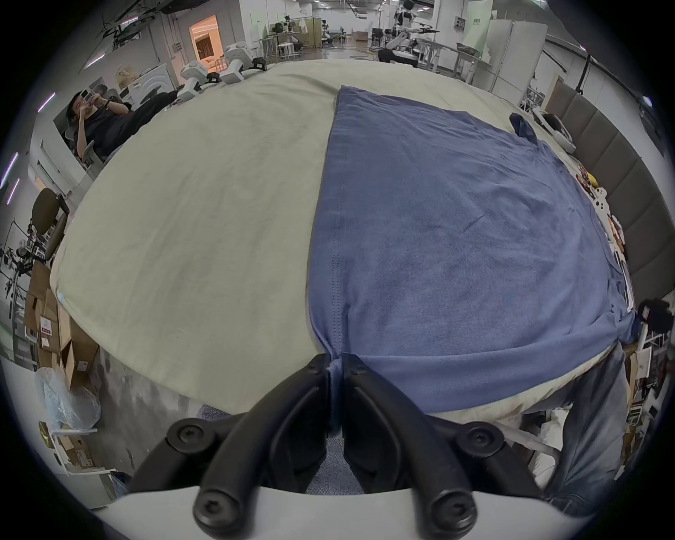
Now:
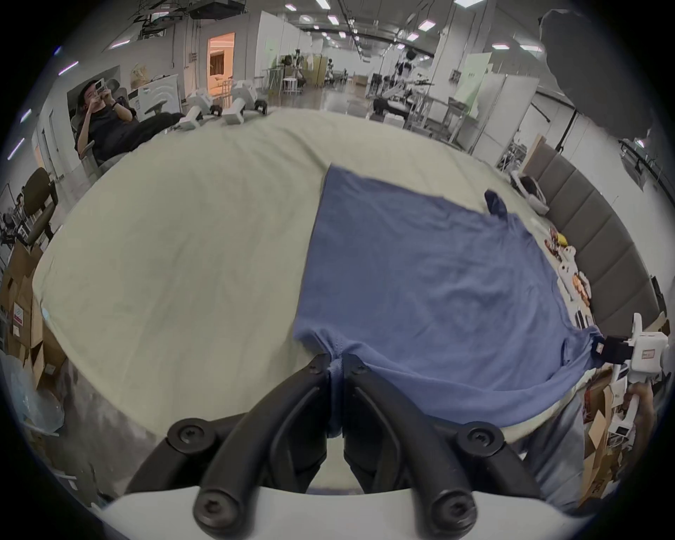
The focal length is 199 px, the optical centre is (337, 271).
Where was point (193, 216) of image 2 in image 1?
[201, 149]
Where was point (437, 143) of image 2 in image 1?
[453, 79]
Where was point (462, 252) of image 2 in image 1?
[497, 159]
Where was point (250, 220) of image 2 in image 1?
[261, 136]
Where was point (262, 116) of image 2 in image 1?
[263, 72]
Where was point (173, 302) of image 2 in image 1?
[177, 223]
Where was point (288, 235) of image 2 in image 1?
[303, 140]
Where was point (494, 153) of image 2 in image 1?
[513, 96]
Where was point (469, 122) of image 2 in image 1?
[482, 67]
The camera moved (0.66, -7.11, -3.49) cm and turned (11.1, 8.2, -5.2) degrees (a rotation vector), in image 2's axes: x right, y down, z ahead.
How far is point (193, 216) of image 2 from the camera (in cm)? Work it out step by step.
Match in image 1: (201, 149)
Lens distortion: too large to triangulate
Depth by eye: about 25.2 cm
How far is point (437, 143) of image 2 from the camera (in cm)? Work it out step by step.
Match in image 1: (453, 79)
Lens distortion: too large to triangulate
Depth by eye: about 76.8 cm
